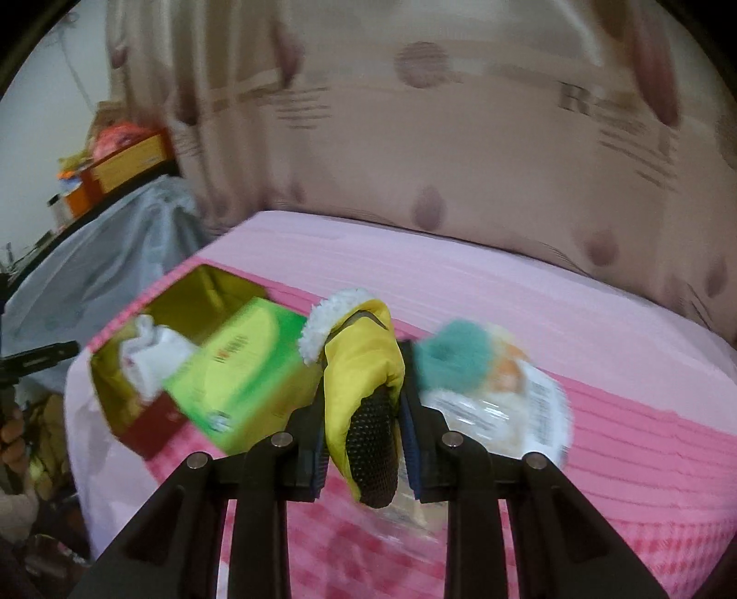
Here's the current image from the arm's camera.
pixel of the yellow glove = (364, 363)
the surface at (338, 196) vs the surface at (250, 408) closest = the surface at (250, 408)
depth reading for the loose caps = not in the image
